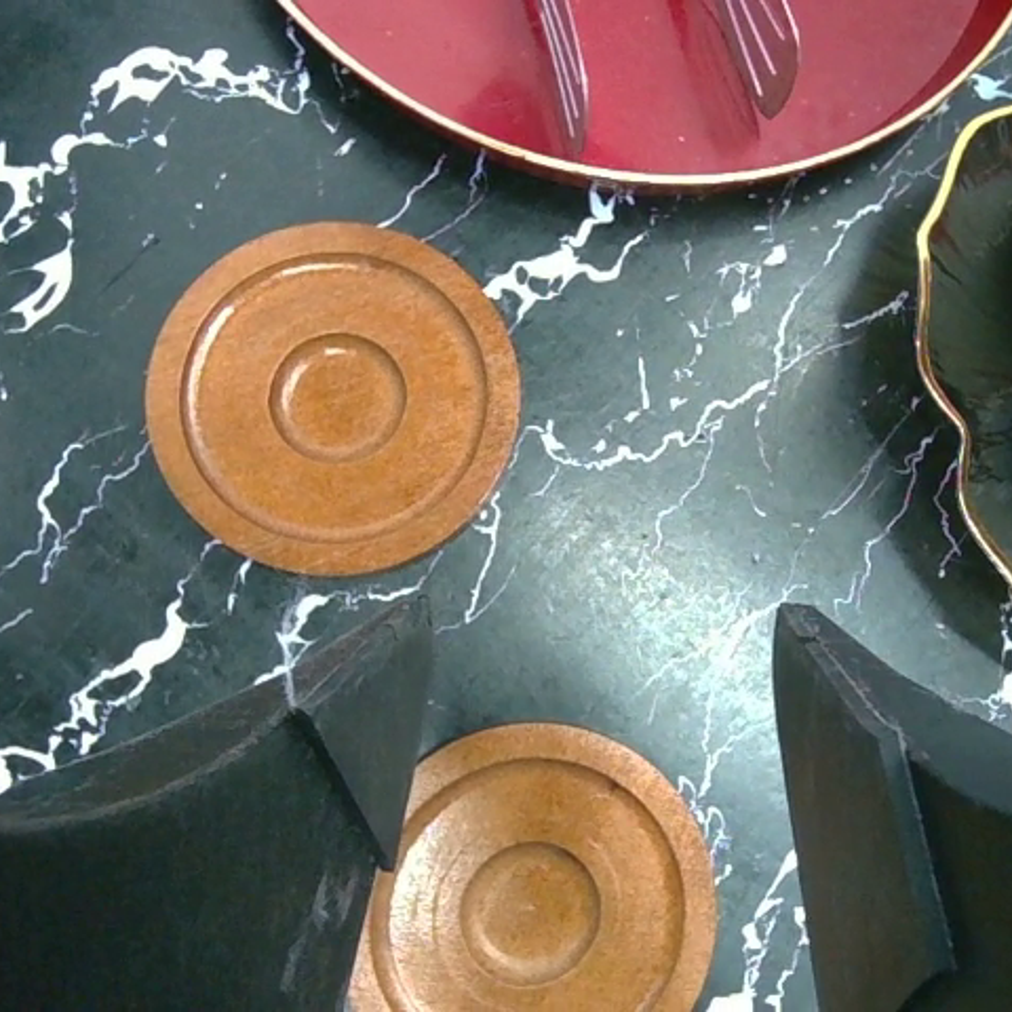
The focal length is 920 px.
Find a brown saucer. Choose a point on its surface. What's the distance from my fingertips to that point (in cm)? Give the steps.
Where the fingertips would meet: at (596, 624), depth ≈ 14.9 cm
Brown saucer: at (336, 367), depth ≈ 28.0 cm
Ahead = object depth - fingertip depth = 28.0 - 14.9 = 13.1 cm
Right of the fingertips ≈ -8.7 cm
Down from the fingertips ≈ -6.3 cm
Distance = √(ahead² + right² + down²) = √(13.1² + (-8.7)² + (-6.3)²) = 16.9 cm
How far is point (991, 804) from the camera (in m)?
0.064
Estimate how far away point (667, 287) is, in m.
0.307
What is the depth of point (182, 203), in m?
0.286
